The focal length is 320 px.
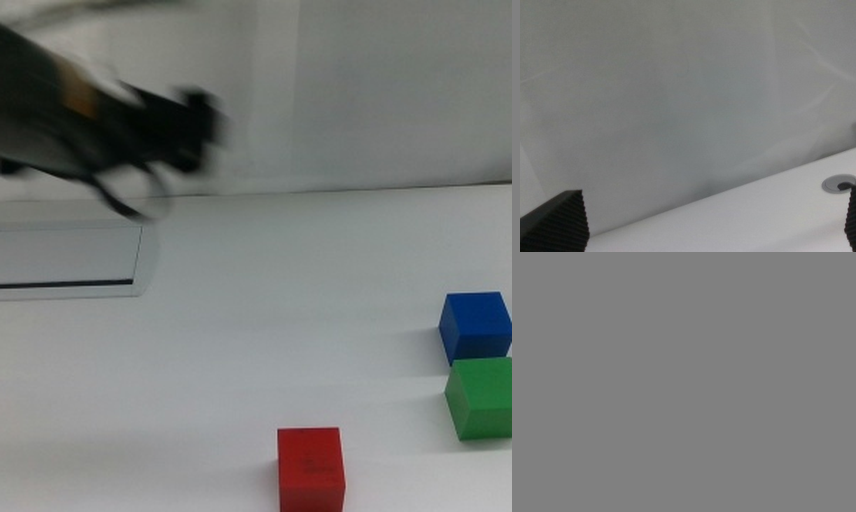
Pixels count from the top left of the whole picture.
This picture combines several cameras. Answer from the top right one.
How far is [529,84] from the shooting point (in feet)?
1.741

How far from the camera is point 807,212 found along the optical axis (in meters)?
0.465

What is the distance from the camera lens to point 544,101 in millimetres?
539

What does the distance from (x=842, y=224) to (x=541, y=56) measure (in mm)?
515

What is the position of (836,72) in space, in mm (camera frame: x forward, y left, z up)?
(604, -288, 104)

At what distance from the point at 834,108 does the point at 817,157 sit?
0.105 m

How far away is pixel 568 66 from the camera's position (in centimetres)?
53.1

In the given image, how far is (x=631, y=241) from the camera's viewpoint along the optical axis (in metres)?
0.546

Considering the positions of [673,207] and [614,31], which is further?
[673,207]

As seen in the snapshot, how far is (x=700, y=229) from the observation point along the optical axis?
51.5 centimetres

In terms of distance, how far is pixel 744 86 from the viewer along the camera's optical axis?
580 mm

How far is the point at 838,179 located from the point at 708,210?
227 millimetres

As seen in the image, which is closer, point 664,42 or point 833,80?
point 664,42

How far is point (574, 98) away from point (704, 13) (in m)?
0.263

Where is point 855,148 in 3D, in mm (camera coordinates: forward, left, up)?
(646, -347, -46)

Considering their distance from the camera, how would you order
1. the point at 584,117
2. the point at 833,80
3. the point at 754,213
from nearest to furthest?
the point at 754,213 → the point at 584,117 → the point at 833,80

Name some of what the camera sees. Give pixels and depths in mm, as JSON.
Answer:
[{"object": "small round grommet", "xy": [840, 185], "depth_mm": 502}]

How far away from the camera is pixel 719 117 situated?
1.927 feet
